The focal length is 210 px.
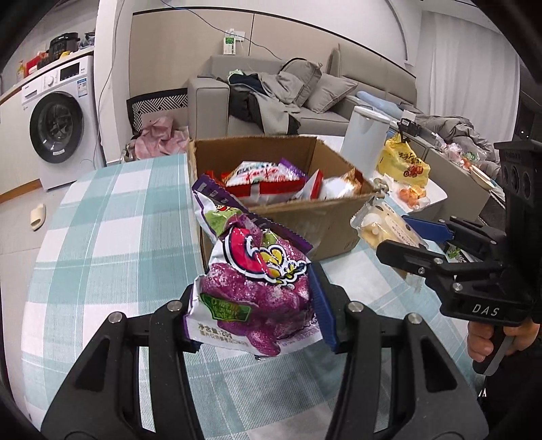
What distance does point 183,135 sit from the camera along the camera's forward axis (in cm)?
173.4

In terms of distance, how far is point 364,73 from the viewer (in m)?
2.10

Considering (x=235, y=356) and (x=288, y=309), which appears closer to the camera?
(x=288, y=309)

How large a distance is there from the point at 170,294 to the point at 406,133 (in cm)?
153.8

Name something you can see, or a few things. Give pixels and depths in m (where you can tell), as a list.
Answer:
- purple snack bag (254, 288): 0.089 m
- counter (12, 137)

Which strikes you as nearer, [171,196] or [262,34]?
[171,196]

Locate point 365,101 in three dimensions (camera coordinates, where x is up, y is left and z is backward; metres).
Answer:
(1.310, -1.169, -2.004)

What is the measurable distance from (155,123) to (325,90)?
1635mm

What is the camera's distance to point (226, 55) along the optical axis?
1.53 m

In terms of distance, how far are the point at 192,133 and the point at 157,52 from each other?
982mm

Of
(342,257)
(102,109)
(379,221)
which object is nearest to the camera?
(379,221)

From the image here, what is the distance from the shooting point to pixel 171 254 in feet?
0.93

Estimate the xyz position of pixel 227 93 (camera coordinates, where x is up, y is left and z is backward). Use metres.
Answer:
(0.744, 0.241, -1.130)

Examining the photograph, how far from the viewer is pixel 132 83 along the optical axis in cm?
138.0

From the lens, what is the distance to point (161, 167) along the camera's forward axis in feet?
1.53

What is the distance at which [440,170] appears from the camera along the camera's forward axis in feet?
3.04

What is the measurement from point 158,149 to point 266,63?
1321 millimetres

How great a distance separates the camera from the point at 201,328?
0.07m
